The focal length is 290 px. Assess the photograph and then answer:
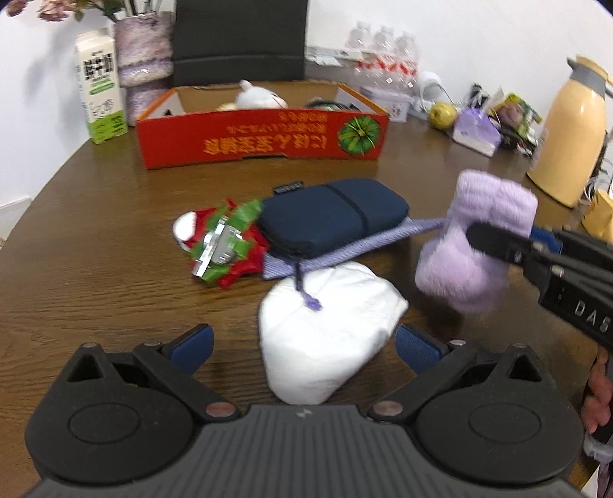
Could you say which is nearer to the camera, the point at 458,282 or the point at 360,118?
the point at 458,282

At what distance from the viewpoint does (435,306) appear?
20.0 centimetres

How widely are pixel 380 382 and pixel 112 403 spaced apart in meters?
0.144

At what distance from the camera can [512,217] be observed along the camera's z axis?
131 mm

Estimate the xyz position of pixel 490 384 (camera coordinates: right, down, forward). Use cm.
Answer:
(5.1, 3.5, 6.0)

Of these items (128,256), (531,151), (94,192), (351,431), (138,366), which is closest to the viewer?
(351,431)

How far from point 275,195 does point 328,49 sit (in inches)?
16.89

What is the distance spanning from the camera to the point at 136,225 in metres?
0.243

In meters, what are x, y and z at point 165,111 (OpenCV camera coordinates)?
(-0.222, -0.229, 0.373)

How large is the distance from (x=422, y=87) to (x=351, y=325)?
2.160 ft

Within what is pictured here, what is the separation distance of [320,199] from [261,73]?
1.295 ft

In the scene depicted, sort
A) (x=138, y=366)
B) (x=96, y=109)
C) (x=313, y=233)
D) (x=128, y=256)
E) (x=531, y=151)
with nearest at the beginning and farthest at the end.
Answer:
(x=138, y=366), (x=313, y=233), (x=128, y=256), (x=96, y=109), (x=531, y=151)

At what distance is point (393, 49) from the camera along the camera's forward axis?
0.544 metres

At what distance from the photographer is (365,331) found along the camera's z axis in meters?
0.160

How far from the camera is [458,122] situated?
1.612 feet

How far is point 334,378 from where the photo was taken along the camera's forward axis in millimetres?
139

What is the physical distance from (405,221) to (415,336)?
0.154 metres

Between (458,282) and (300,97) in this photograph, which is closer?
(458,282)

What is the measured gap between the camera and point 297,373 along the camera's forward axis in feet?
0.457

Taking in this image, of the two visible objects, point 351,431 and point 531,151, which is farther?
point 531,151

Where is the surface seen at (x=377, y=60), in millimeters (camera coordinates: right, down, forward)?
(166, -448, 531)

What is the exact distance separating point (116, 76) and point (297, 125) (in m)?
0.387

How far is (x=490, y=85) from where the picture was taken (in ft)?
2.119
